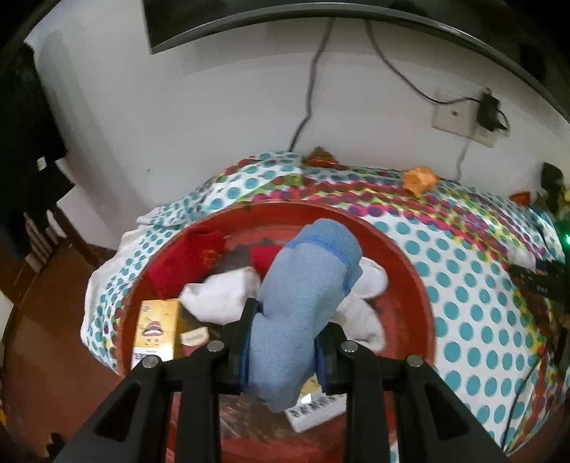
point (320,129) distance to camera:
0.388 metres
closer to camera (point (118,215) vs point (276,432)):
point (276,432)
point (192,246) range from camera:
0.233 metres
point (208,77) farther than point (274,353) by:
0.257 metres
